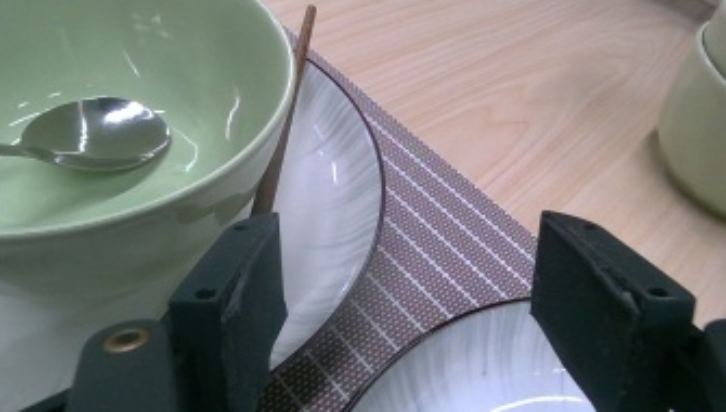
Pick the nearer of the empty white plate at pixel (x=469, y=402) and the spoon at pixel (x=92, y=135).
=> It's the empty white plate.
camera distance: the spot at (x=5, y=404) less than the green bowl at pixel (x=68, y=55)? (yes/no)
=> Yes.
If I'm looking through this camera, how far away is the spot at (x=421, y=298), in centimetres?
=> Roughly 18.3 cm.
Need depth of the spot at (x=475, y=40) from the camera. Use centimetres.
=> It's 31.5 cm away.
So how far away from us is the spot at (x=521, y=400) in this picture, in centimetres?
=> That's 14.6 cm.
